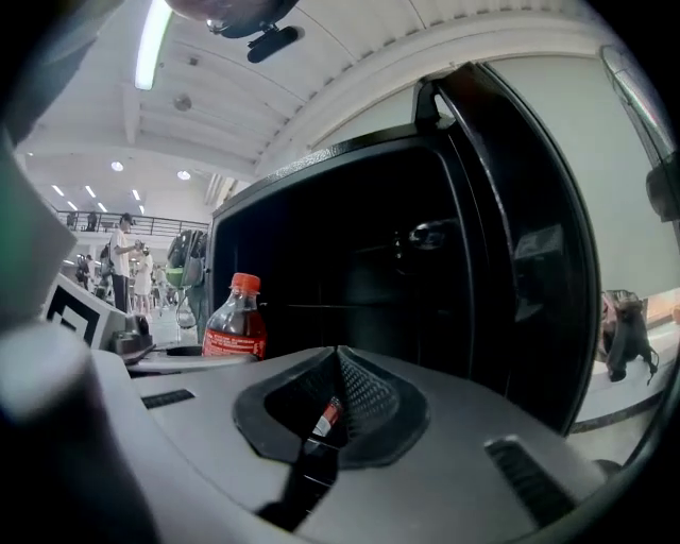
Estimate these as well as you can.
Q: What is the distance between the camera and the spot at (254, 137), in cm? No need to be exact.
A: About 172 centimetres.
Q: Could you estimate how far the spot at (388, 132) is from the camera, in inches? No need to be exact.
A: It's 5 inches away.
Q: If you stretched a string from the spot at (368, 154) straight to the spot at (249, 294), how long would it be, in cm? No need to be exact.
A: They're about 18 centimetres apart.
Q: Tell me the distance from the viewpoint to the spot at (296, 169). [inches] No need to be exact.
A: Somewhere near 7 inches.
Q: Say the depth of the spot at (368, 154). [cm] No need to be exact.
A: That's 13 centimetres.
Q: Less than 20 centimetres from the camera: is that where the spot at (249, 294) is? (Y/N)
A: Y
